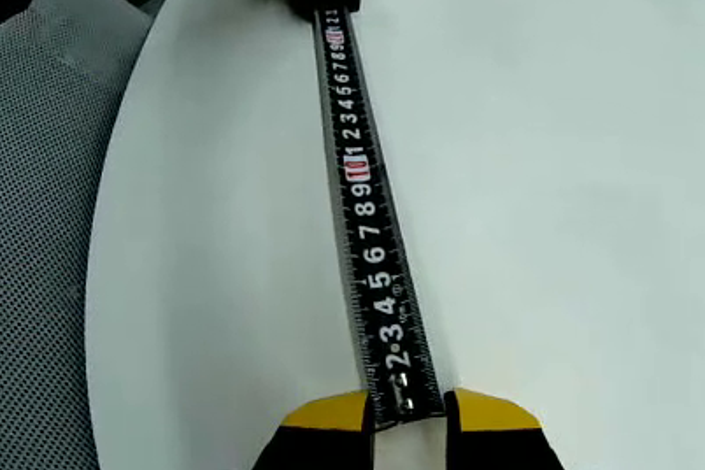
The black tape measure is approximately 2.4 cm in width.
